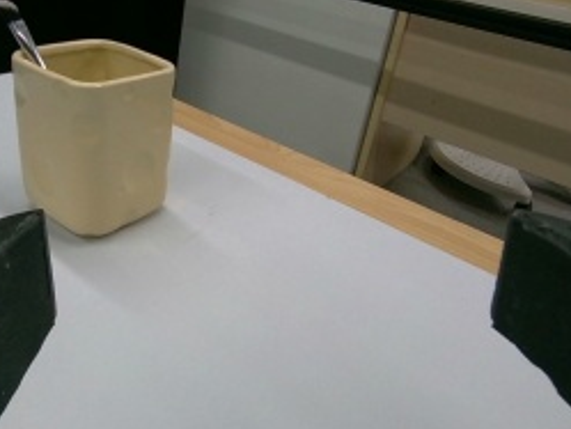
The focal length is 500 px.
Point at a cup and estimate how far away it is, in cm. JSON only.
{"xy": [95, 108], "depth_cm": 27.9}
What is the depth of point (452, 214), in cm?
168.7
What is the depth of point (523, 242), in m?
0.081
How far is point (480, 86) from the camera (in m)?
1.277
